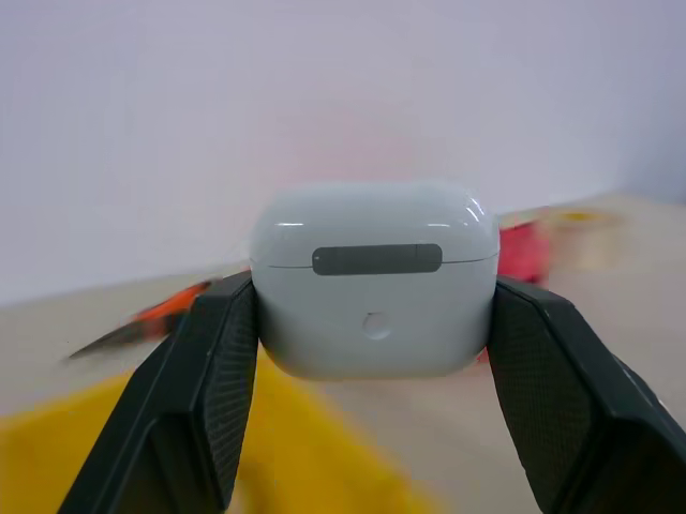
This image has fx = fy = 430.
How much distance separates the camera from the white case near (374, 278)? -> The white case near (374, 278) sits about 84 millimeters away.
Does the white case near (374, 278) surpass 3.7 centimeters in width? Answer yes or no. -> Yes.
